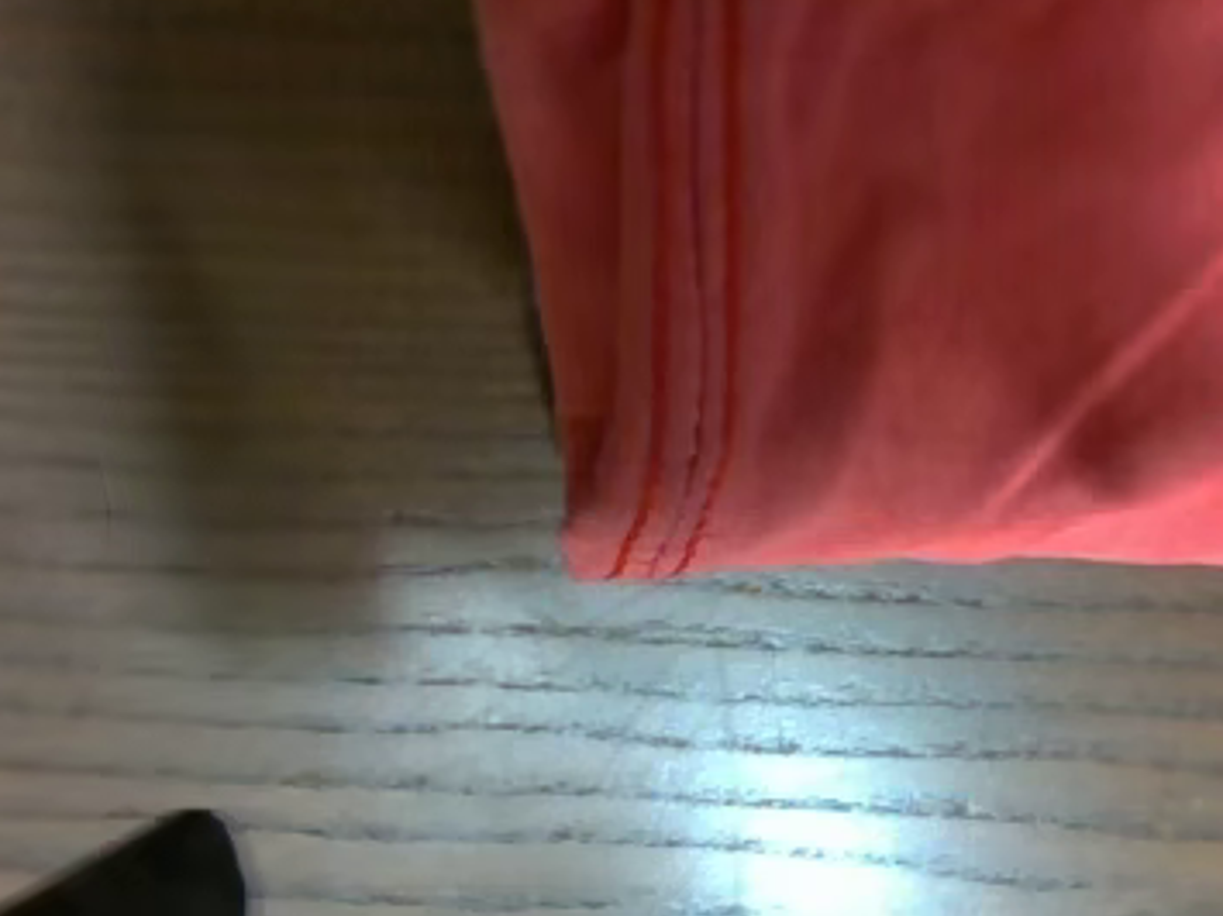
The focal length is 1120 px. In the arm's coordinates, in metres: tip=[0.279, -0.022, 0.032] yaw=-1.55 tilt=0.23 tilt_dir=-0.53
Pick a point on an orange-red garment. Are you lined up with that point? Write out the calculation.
Orange-red garment: at (1162, 204)
Going straight down, the gripper lands at: (715, 648)
Offset right in the image ≈ 0.048 m
Offset up in the image ≈ 0.055 m
Image right, in the arm's axes = (cos(yaw), sin(yaw)) = (cos(-1.55), sin(-1.55)) = (0.021, -1.000)
Image up, in the arm's axes = (-sin(yaw), cos(yaw)) = (1.000, 0.021)
Move = offset right · image right + offset up · image up = 0.048 · (0.021, -1.000) + 0.055 · (1.000, 0.021) = (0.056, -0.047) m
New position = tip + move = (0.279, -0.022) + (0.056, -0.047) = (0.335, -0.069) m
Distance to move = √(0.056² + (-0.047)²) = 0.073 m
Lined up (within 0.02 m)? 0.073 ≥ 0.02, so no
